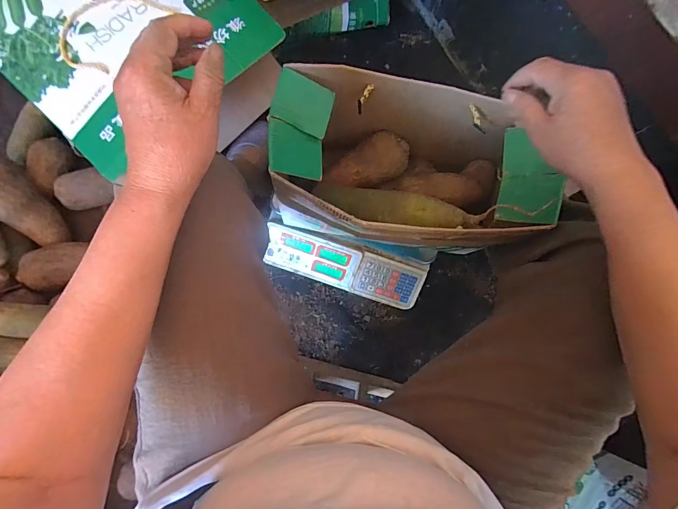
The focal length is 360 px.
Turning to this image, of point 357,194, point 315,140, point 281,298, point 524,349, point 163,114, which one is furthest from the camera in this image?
point 281,298

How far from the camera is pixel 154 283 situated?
0.259 m

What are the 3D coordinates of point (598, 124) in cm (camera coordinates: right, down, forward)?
(19.7, -9.9, 27.7)

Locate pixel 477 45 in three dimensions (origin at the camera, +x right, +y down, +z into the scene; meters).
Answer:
(0.277, -0.418, 0.726)

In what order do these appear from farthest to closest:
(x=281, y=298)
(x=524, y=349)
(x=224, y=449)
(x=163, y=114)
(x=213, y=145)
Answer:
1. (x=281, y=298)
2. (x=524, y=349)
3. (x=224, y=449)
4. (x=213, y=145)
5. (x=163, y=114)

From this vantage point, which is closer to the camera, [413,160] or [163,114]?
[163,114]

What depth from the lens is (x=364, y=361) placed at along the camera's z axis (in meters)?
0.721

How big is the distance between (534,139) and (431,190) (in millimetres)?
238

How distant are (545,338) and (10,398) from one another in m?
0.426

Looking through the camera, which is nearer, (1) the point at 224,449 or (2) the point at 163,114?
(2) the point at 163,114

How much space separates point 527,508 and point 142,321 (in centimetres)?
38.0

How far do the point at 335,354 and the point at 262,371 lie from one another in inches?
14.78

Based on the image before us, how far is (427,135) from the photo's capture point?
0.565 m

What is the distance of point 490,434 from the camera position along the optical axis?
34.8 cm

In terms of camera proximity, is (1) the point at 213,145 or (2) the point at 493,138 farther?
(2) the point at 493,138

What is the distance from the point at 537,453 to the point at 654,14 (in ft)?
1.631

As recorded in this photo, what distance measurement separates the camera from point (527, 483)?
338mm

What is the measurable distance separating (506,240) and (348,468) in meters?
0.313

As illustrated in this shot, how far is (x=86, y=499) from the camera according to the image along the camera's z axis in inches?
9.33

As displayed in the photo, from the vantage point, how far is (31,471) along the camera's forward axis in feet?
0.703

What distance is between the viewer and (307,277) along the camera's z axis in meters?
0.735

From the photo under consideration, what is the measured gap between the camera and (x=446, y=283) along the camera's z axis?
2.450 feet

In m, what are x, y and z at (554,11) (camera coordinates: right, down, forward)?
(0.325, -0.366, 0.549)
